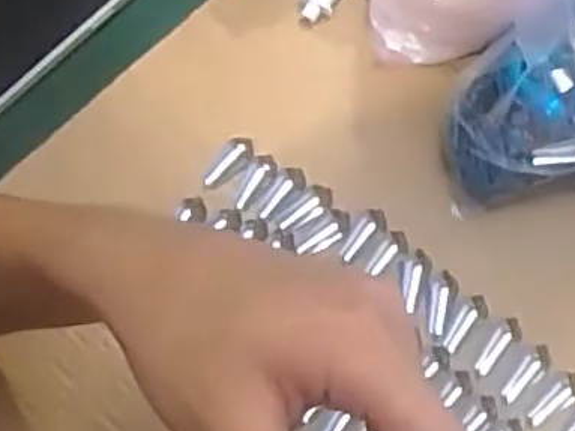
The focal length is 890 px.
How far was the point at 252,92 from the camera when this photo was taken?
53.9cm

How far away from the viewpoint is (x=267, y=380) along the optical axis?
0.24 metres

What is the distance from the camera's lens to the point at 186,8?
0.56 m

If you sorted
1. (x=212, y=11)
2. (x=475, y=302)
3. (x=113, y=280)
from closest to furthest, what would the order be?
(x=113, y=280)
(x=475, y=302)
(x=212, y=11)

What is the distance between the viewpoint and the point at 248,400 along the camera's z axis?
0.24 m

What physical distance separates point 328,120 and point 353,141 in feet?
0.07

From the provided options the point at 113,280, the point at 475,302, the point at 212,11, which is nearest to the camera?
the point at 113,280

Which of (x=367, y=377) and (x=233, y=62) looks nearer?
(x=367, y=377)

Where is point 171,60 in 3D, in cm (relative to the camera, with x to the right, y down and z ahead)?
(-7.1, -9.5, 54.4)

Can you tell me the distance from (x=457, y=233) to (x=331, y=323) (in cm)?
29.2

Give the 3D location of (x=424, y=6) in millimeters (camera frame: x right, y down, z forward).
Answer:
(79, -121, 507)

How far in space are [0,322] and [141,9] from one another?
0.833 feet

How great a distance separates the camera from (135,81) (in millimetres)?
541

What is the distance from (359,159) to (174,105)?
0.379 feet

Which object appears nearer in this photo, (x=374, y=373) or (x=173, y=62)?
(x=374, y=373)

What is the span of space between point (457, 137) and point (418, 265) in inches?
2.99

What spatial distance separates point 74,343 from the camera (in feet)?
1.65

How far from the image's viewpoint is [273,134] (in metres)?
0.53

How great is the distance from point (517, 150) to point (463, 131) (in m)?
0.03

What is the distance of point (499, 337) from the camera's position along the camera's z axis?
49.8 centimetres

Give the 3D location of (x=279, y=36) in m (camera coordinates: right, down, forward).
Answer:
(-0.005, -0.111, 0.552)

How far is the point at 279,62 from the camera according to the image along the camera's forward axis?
546 millimetres

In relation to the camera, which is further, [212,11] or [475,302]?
[212,11]
